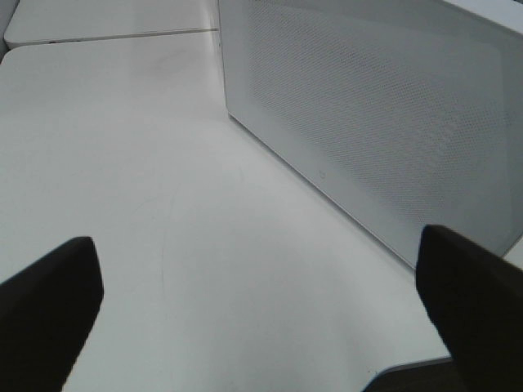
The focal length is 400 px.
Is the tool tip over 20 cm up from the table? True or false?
True.

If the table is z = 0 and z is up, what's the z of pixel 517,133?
Its height is 19.1 cm.

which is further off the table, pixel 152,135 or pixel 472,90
Pixel 472,90 is higher.

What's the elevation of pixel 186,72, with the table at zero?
It's 0.0 cm up.

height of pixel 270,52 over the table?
Its height is 13.8 cm.

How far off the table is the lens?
The camera is at 36.1 cm.

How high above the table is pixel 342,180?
Its height is 4.4 cm.

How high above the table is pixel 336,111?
It's 12.2 cm up.

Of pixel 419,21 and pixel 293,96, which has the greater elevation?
It's pixel 419,21.

